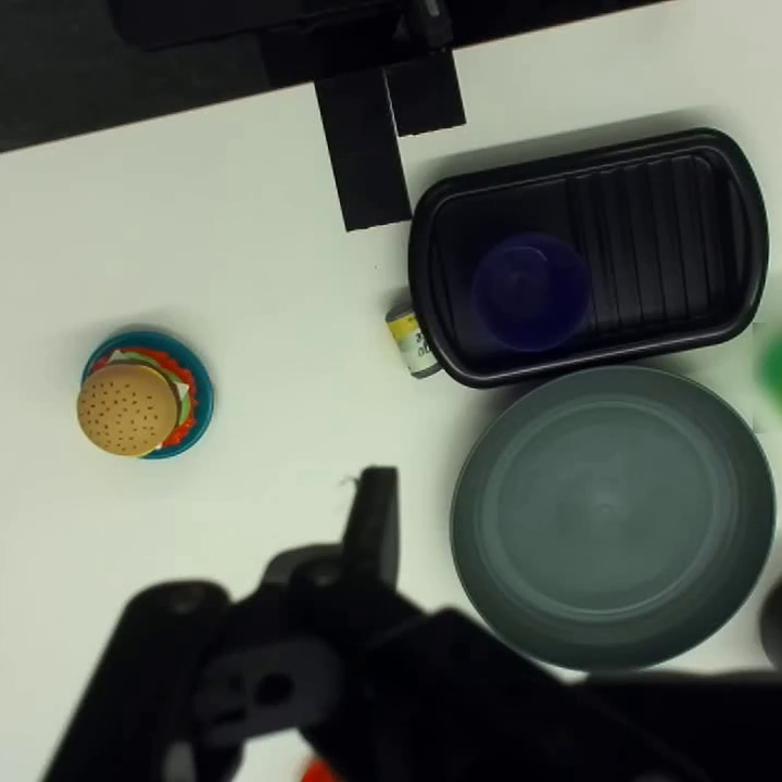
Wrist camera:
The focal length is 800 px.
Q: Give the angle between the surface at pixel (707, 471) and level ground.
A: about 2°
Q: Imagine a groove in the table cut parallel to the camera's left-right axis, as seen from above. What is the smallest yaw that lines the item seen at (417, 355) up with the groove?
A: about 65°
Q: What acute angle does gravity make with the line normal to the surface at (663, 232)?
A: about 2°
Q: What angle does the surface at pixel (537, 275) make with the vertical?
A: about 82°
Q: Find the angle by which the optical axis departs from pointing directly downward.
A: about 14°
